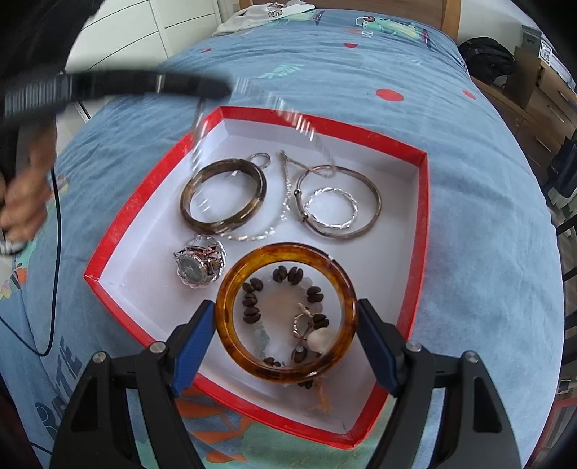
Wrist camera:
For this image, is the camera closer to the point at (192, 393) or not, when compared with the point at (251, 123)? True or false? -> true
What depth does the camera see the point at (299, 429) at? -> 0.072 m
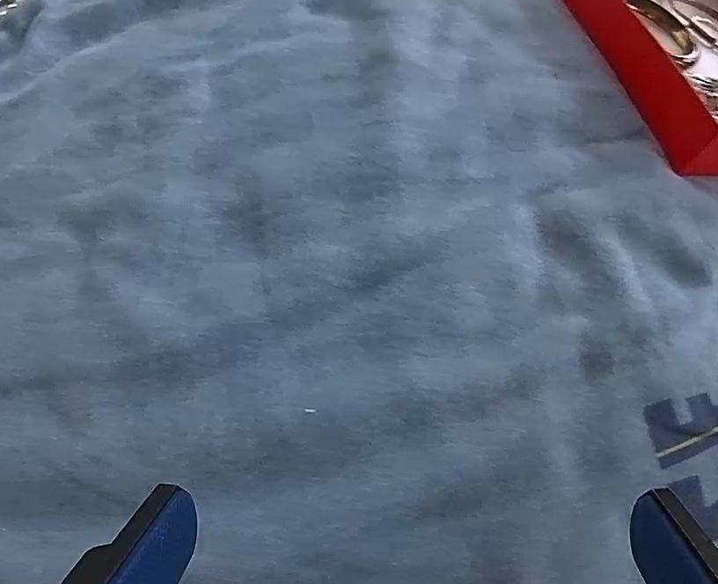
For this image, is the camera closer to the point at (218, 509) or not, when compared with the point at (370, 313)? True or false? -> true
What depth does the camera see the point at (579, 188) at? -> 0.209 m
